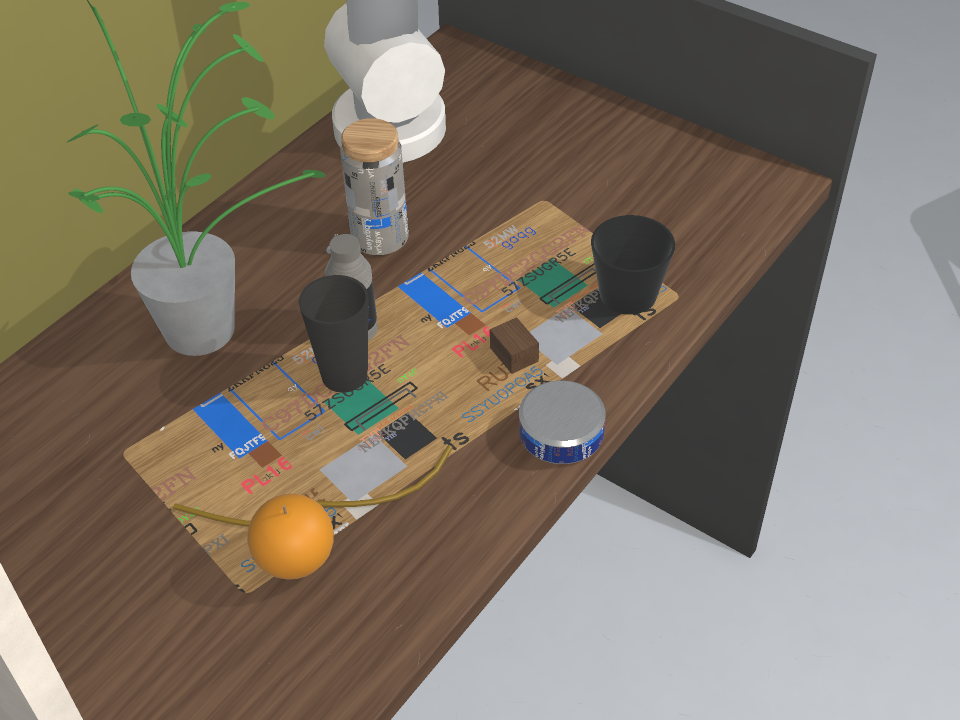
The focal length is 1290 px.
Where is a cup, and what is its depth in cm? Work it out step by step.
Position in the image: (339, 338)
Endpoints: (334, 275), (334, 390)
Size in the image = 390 - 275 = 115 px
Actual size ≈ 12.0 cm
Depth = focal length * actual size / size in the image = 1290 * 12.0 / 115 = 134.6 cm
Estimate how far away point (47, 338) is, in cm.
139.1
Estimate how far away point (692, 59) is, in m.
1.560
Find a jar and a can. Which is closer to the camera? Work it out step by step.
Jar: at (374, 185), depth ≈ 138.5 cm
Can: at (561, 422), depth ≈ 125.2 cm
Compare the depths: 125.2 < 138.5
Answer: can
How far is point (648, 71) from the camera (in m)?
1.614
